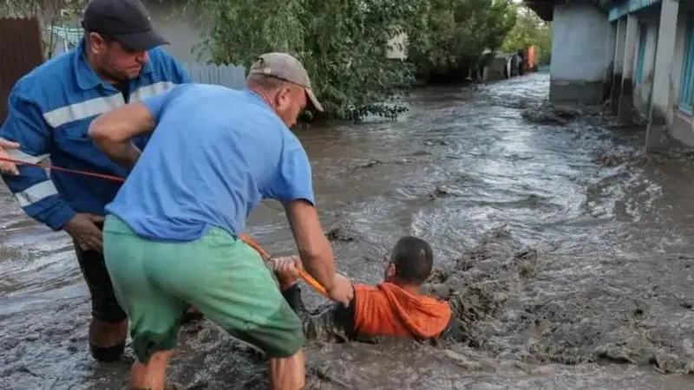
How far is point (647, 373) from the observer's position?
3850 mm

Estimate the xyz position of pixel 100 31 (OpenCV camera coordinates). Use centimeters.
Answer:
(-102, -68, 309)

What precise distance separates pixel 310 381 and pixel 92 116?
164 centimetres

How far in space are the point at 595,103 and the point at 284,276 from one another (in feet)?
55.3

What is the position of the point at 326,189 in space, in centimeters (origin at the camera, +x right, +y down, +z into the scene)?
(-25, -7, 907)

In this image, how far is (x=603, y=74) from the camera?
63.7 ft

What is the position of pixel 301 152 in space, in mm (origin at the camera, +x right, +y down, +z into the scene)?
(-163, -154, 2674)

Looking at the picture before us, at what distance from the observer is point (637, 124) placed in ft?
48.8

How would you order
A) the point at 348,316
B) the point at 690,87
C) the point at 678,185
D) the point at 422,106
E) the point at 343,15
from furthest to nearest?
the point at 422,106, the point at 343,15, the point at 690,87, the point at 678,185, the point at 348,316

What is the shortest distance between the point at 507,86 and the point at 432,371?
25566mm

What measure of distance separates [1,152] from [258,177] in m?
1.24

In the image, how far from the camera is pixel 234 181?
2.62 meters

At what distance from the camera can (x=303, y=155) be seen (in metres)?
2.67

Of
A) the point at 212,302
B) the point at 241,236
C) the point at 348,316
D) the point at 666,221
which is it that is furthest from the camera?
the point at 666,221

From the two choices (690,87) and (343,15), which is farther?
(343,15)

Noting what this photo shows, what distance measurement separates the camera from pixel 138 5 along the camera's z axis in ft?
10.4

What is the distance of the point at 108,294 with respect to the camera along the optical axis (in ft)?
12.2

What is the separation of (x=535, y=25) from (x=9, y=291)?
5236 centimetres

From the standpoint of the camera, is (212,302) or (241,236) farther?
(241,236)

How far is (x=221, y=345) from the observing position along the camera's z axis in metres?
4.21

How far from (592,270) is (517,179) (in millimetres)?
3814

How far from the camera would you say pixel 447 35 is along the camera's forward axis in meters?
27.9

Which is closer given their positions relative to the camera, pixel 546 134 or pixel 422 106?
pixel 546 134
